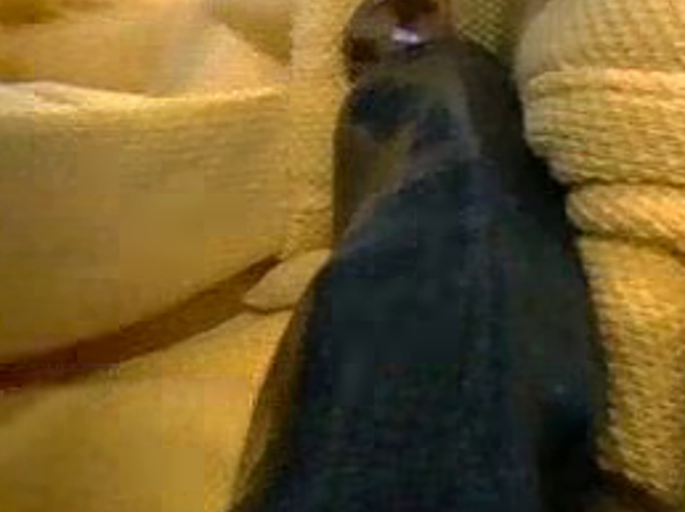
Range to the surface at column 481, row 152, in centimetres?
Roughly 6.5 cm.
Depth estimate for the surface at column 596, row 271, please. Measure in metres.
Roughly 0.059 m.
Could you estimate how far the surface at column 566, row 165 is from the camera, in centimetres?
Roughly 6.3 cm.
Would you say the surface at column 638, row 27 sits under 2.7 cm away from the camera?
No.
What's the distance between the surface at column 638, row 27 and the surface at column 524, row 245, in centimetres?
Roughly 1.5 cm.
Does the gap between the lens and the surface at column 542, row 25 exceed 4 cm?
Yes.
